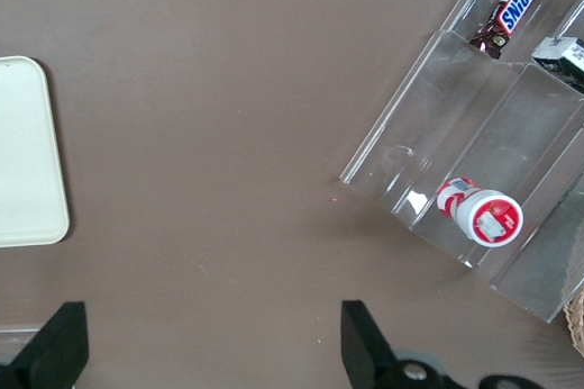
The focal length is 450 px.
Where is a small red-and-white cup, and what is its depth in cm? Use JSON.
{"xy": [481, 211], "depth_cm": 39.5}
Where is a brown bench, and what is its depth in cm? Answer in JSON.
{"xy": [216, 110], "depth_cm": 58.9}
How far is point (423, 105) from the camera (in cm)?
56.9
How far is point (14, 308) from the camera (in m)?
0.662
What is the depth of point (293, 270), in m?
0.621
